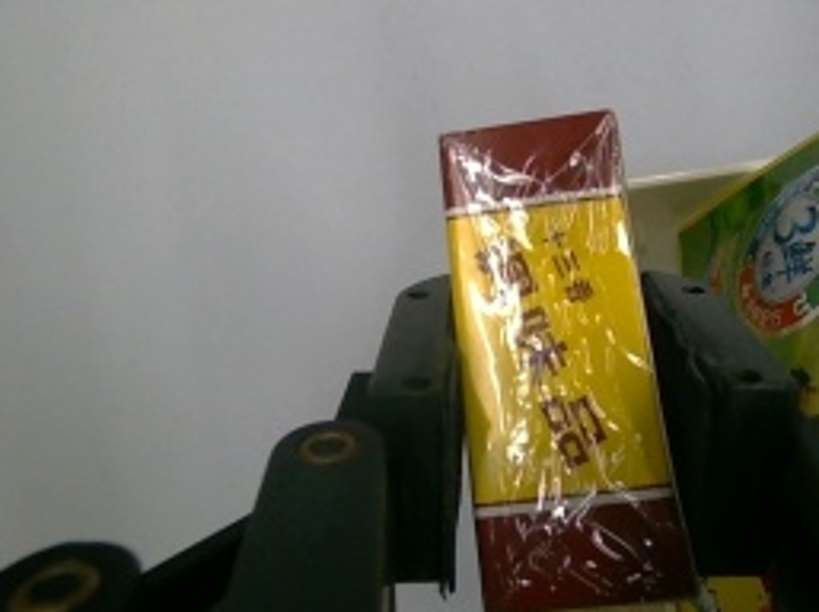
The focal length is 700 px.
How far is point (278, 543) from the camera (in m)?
0.057
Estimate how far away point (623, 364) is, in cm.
8.7
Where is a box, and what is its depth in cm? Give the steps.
Pixel: (549, 364)
Edges: (541, 120), (591, 605)
Size in the image = √((591 - 541)² + (605 - 120)²) = 488 px
Real size ≈ 6.2 cm
Depth = focal length × real size / size in the image = 700 × 6.2 / 488 = 8.9 cm
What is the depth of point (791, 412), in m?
0.072
